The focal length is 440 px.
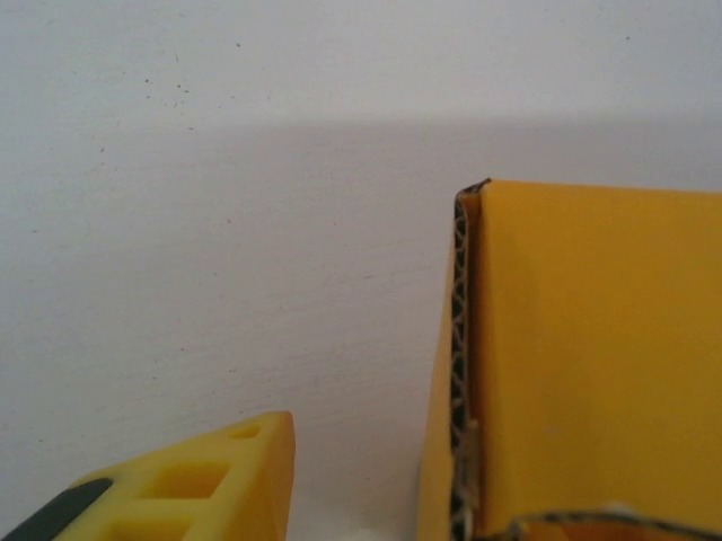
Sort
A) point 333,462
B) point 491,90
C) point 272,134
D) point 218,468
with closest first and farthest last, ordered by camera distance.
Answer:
point 218,468
point 333,462
point 272,134
point 491,90

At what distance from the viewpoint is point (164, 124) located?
140mm

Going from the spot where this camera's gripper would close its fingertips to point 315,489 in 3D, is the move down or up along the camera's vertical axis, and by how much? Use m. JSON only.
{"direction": "down", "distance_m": 0.025}

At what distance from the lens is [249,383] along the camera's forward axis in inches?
4.90

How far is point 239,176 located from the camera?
141 mm

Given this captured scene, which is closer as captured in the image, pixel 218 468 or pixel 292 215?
pixel 218 468

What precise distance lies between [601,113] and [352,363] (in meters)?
0.153

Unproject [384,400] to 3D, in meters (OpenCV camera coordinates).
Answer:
(0.008, 0.039, 0.132)

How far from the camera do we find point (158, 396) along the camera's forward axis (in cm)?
11.8

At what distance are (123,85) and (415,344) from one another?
0.410 feet

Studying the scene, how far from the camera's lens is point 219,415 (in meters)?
0.120

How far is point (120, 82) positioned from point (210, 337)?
8.8cm

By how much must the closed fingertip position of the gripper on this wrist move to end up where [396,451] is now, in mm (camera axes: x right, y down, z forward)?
(9, 18, 35)

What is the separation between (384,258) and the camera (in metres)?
0.145

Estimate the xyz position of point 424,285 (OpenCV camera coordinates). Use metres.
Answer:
(0.022, 0.005, 0.146)

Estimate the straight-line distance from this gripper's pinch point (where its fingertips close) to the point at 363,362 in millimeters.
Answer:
41

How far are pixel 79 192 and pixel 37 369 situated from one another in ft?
0.167

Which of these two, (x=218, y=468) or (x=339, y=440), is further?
(x=339, y=440)

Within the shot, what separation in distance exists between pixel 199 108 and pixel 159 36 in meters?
0.030

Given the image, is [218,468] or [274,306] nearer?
[218,468]

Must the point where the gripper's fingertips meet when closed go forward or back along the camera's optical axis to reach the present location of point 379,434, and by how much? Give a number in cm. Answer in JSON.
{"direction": "forward", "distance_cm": 3.6}

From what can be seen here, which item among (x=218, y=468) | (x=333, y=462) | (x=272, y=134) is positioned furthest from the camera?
(x=272, y=134)

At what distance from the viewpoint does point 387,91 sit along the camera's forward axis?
6.47 inches

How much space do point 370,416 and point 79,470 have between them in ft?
0.250

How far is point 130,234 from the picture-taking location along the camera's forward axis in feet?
0.421

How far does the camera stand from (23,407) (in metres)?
0.110

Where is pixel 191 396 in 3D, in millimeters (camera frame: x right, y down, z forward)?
(-45, 34, 120)
